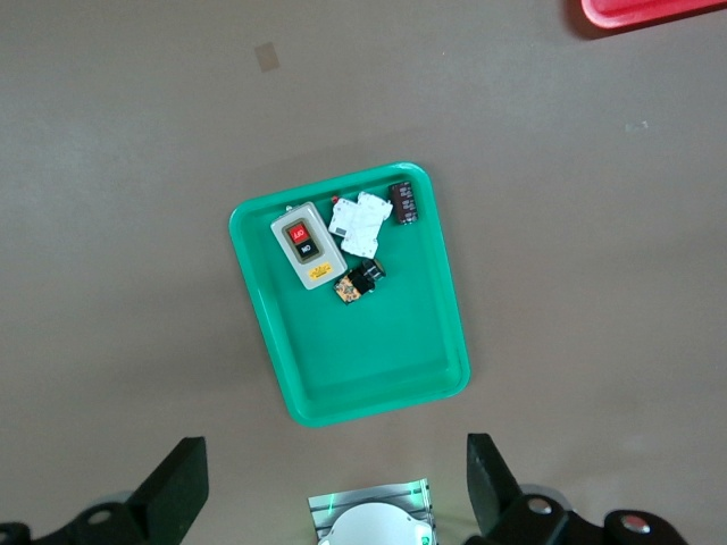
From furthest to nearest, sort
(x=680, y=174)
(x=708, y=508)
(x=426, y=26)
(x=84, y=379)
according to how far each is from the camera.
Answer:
1. (x=708, y=508)
2. (x=84, y=379)
3. (x=680, y=174)
4. (x=426, y=26)

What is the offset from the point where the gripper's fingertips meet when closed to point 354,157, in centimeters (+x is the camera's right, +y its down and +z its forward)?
(-0.5, -21.7, 40.1)

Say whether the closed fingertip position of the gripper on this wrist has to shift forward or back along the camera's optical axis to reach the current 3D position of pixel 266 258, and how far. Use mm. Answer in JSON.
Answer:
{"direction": "forward", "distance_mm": 429}

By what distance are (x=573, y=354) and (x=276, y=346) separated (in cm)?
42.9

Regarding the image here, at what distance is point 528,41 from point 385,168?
0.234 m

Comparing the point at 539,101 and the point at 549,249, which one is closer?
the point at 539,101

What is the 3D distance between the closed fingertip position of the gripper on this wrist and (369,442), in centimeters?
54.5

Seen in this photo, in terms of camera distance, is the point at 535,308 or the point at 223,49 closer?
the point at 223,49

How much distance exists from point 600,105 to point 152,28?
56.0 cm

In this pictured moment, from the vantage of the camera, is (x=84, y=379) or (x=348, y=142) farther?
(x=84, y=379)

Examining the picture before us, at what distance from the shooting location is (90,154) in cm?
55.6

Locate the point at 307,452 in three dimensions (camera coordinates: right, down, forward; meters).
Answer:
(-0.092, 0.270, 0.677)

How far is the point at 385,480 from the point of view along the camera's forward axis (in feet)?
2.276

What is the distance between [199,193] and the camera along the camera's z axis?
0.572 metres

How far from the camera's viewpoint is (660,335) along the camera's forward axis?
64.1 centimetres

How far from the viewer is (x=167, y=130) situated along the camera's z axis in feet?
1.807

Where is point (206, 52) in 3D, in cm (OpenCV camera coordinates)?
(-19.5, -27.2, 52.9)

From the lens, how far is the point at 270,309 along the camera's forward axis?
59.6 cm

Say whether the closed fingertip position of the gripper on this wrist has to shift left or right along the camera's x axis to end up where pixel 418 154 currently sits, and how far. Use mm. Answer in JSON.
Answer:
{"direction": "right", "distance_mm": 77}

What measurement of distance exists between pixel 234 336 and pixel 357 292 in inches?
7.52

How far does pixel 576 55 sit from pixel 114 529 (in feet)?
2.092

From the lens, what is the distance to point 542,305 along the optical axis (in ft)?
2.046

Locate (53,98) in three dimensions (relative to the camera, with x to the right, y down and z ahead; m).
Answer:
(-0.386, -0.221, 0.538)

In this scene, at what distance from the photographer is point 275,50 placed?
0.530 meters

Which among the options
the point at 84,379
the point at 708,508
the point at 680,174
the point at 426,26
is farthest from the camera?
the point at 708,508

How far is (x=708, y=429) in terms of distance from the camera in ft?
2.247

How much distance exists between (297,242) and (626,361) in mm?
513
